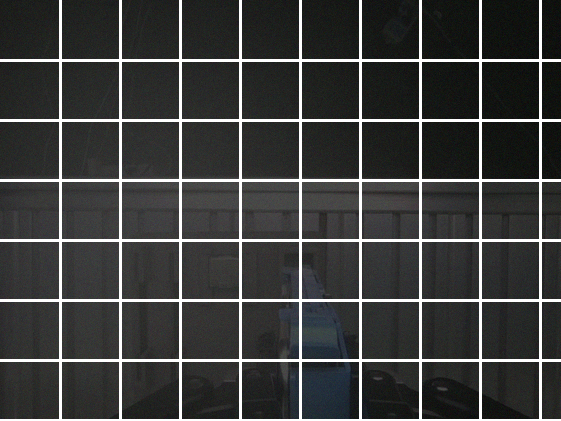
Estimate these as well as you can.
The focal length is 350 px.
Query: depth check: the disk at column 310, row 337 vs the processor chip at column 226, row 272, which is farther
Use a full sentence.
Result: From the camera's viewpoint, the farther of the disk at column 310, row 337 and the processor chip at column 226, row 272 is the processor chip.
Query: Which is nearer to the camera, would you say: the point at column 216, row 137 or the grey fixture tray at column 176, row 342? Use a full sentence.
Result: Of the point at column 216, row 137 and the grey fixture tray at column 176, row 342, nearest the camera position is the grey fixture tray at column 176, row 342.
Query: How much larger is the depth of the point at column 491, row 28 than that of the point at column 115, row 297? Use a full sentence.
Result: The depth gap between the point at column 115, row 297 and the farther point at column 491, row 28 is 0.798 m.
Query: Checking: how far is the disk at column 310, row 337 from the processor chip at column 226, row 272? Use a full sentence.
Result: The disk at column 310, row 337 and the processor chip at column 226, row 272 are 0.244 m apart.
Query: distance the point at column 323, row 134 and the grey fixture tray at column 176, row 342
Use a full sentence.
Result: Going straight from the point at column 323, row 134 to the grey fixture tray at column 176, row 342 covers 0.971 m.
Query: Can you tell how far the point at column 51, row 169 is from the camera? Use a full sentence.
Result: The image puts the point at column 51, row 169 at a depth of 1.244 m.
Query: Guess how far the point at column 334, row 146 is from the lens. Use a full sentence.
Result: Seen from the camera, the point at column 334, row 146 lies at a depth of 1.207 m.
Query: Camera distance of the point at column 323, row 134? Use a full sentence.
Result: The image puts the point at column 323, row 134 at a depth of 1.205 m.
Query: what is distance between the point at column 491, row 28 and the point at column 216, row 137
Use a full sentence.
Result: From the point at column 491, row 28 to the point at column 216, row 137 it is 1.017 m.
